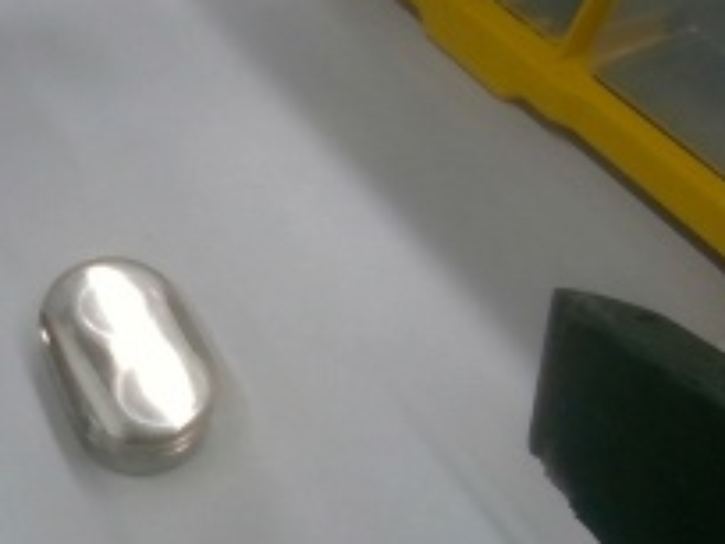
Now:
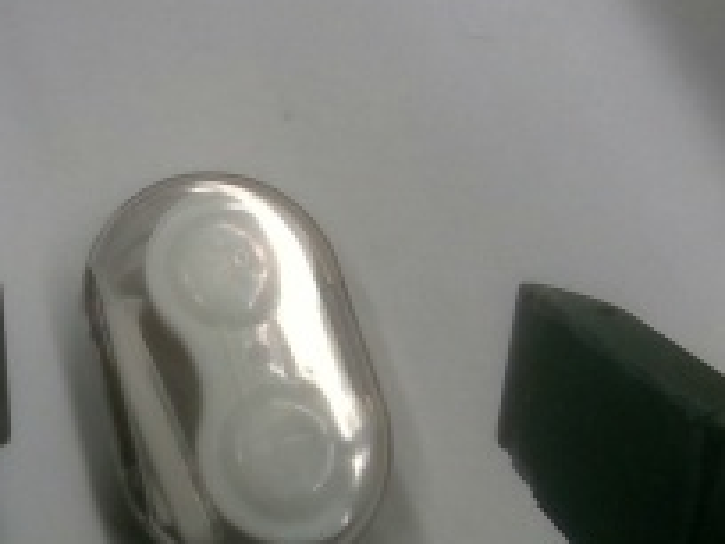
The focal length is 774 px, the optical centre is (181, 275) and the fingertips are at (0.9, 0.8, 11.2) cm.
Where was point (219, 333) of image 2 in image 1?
[117, 335]
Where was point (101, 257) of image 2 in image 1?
[48, 305]
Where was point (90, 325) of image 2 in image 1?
[47, 345]
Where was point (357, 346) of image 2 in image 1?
[198, 339]
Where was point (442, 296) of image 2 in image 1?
[250, 321]
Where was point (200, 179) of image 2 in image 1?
[101, 261]
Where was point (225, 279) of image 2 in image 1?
[119, 306]
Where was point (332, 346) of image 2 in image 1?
[181, 336]
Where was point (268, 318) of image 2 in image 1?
[146, 325]
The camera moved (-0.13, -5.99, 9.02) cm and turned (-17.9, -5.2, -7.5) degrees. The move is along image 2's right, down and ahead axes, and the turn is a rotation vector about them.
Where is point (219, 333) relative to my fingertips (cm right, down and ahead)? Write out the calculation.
In image 1: (117, 335)
Lens distortion: small
With the camera's turn undone = (117, 335) rotated by (17.9, 5.2, 7.5) degrees = (196, 86)
Parallax in y = 86 - 333 = -247 px
Pixels from centre = 86 - 275 = -189 px
Depth = (focal length · move down - pixels from centre · move ahead) / parallax = (774 · (-5.99) - (-189) · 9.02) / (-247) = (-4636.26 - (-1704.78)) / (-247) = -2931.48 / (-247) = 11.9 cm
Right of the camera = (x - centre x) · depth / focal length = (219 - 181) · 11.9 / 774 = 0.6 cm
Down from the camera = (y - centre y) · depth / focal length = (333 - 275) · 11.9 / 774 = 0.9 cm
Offset = (right, down, depth) - fingertips = (0.6, 0.9, 11.9) - (0.9, 0.8, 11.2) = (-0.3, 0.1, 0.7) cm
Would closing now pinch that exact spot? maybe
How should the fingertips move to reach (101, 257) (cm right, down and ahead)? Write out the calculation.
In image 1: (48, 305)
Lens distortion: small
With the camera's turn undone = (48, 305) rotated by (17.9, 5.2, 7.5) degrees = (129, 46)
Parallax in y = 46 - 257 = -211 px
Pixels from centre = 46 - 275 = -229 px
Depth = (focal length · move down - pixels from centre · move ahead) / parallax = (774 · (-5.99) - (-229) · 9.02) / (-211) = (-4636.26 - (-2065.58)) / (-211) = -2570.68 / (-211) = 12.2 cm
Right of the camera = (x - centre x) · depth / focal length = (101 - 181) · 12.2 / 774 = -1.3 cm
Down from the camera = (y - centre y) · depth / focal length = (257 - 275) · 12.2 / 774 = -0.3 cm
Offset = (right, down, depth) - fingertips = (-1.3, -0.3, 12.2) - (0.9, 0.8, 11.2) = (-2.2, -1.1, 1.0) cm
Would closing now pinch that exact spot? maybe
